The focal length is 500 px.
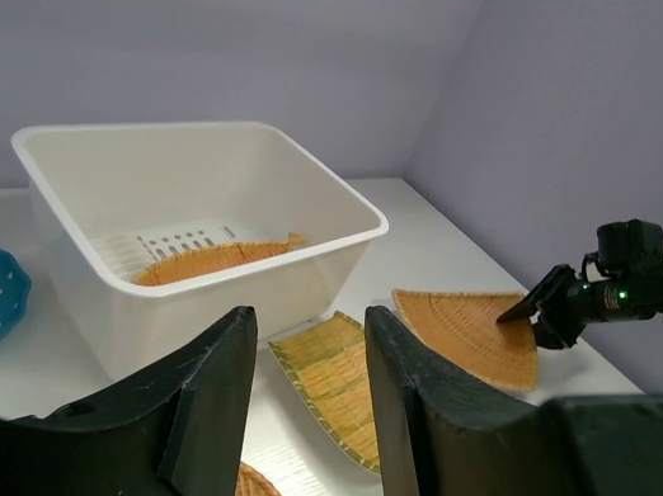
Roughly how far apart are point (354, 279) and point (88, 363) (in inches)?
15.65

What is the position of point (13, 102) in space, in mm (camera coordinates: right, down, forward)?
(-403, -185, 623)

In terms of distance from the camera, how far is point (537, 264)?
0.93 metres

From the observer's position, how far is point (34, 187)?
0.45 metres

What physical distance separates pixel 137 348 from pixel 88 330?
0.08 meters

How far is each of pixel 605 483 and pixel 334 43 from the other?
88.0 cm

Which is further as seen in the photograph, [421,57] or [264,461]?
[421,57]

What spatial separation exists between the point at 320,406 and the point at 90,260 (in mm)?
278

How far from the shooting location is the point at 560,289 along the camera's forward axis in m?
0.68

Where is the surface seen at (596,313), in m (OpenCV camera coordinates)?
(0.341, 0.085, 0.636)

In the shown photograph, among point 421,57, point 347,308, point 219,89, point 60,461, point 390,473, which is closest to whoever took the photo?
point 60,461

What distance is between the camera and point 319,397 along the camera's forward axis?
0.54 m

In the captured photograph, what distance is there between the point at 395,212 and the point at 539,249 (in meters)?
0.28

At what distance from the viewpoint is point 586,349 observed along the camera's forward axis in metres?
0.83

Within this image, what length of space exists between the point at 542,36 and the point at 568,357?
1.811ft

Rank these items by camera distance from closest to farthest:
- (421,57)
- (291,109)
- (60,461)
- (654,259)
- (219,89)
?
(60,461), (654,259), (219,89), (291,109), (421,57)

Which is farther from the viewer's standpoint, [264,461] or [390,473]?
[264,461]

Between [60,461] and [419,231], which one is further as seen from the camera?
[419,231]

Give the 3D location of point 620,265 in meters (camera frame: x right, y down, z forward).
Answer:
(0.347, 0.021, 0.595)

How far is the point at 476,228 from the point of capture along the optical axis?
3.367ft

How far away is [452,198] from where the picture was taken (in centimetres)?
106.9

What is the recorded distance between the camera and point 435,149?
1.09 meters

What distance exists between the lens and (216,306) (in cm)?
45.8
